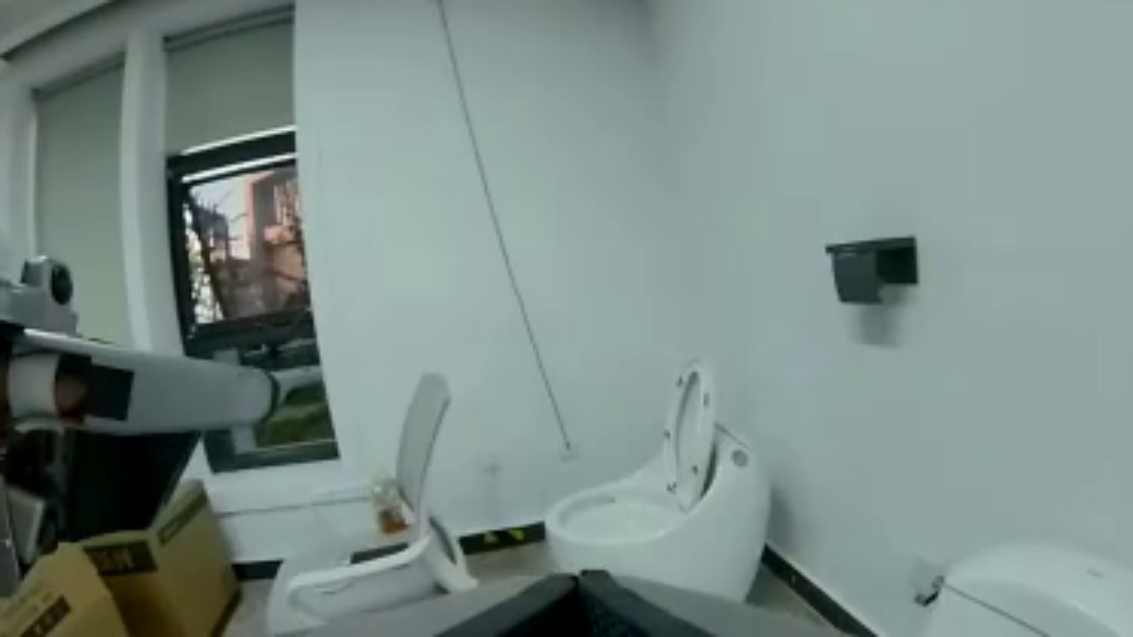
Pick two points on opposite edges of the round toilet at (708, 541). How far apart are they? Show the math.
Real size ≈ 47.1 cm
Edges: (638, 473), (750, 581)
Size in pixels = √((750 − 638)² + (581 − 473)²) = 156 px
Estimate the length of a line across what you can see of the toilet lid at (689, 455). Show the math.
Real size ≈ 40.1 cm
Edges: (689, 367), (689, 507)
Size in pixels = 507 − 367 = 140 px
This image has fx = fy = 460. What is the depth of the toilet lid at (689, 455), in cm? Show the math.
Distance = focal length × real size ÷ size in pixels = 460 × 40.1 ÷ 140 = 131.8 cm
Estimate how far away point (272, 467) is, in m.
1.808
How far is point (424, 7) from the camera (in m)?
1.576
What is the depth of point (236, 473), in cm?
176.3
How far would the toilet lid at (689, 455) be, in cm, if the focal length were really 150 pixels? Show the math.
Distance = focal length × real size ÷ size in pixels = 150 × 40.1 ÷ 140 = 43.0 cm
